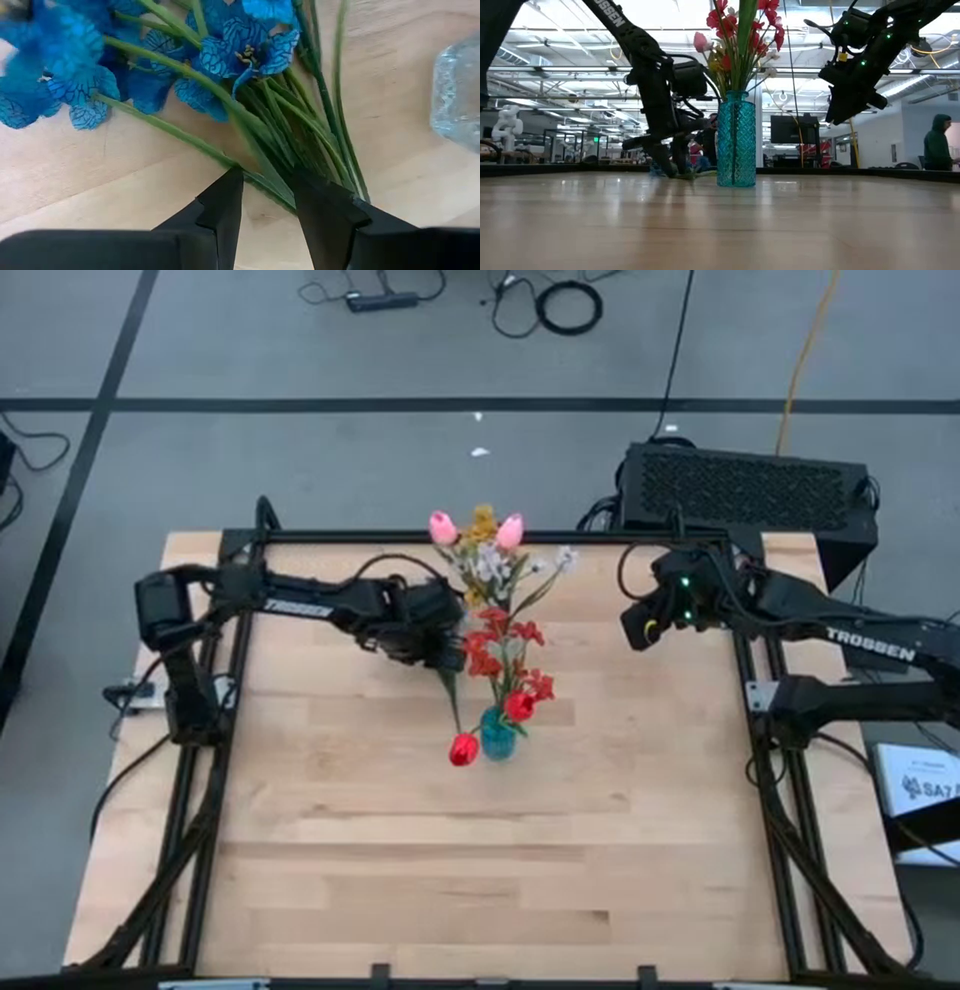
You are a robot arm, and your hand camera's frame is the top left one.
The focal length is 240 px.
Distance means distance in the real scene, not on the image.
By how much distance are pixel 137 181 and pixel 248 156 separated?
0.153 feet

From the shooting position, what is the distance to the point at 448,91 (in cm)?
11.2

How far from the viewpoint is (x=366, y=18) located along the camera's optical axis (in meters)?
0.11

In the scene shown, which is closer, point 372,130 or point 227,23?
point 227,23

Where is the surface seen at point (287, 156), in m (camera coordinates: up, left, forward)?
(-0.008, -0.019, 0.101)

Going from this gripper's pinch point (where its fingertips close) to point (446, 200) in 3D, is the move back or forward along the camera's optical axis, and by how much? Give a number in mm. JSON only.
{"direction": "forward", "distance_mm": 25}

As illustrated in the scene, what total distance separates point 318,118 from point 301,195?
0.118ft

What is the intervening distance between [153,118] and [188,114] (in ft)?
0.04

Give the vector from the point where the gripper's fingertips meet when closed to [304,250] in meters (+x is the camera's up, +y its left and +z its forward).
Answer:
(-0.036, -0.020, 0.009)

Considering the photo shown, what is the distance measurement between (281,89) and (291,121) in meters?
0.01

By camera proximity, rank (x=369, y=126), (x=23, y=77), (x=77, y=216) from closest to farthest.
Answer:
1. (x=23, y=77)
2. (x=77, y=216)
3. (x=369, y=126)

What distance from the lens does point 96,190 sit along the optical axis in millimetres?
94

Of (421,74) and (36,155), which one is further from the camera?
(421,74)

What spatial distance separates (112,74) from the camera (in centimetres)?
8.3

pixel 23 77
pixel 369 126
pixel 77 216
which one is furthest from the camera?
pixel 369 126

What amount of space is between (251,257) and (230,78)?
0.271ft

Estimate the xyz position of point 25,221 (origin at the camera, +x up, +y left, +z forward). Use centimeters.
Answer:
(-3.2, 8.2, 9.1)

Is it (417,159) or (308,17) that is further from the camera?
(417,159)

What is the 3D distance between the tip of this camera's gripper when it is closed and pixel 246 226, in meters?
0.02

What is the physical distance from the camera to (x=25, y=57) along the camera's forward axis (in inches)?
2.91

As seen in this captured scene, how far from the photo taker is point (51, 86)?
3.01 inches

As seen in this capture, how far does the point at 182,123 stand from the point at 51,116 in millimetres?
46

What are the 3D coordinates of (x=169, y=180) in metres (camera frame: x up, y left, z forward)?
(-0.018, 0.030, 0.100)

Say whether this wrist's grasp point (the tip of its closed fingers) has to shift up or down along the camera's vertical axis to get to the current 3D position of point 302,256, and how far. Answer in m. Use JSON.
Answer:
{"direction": "down", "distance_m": 0.040}

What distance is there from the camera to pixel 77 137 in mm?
90

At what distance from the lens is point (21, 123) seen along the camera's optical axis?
3.03 inches

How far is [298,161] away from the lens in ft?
0.34
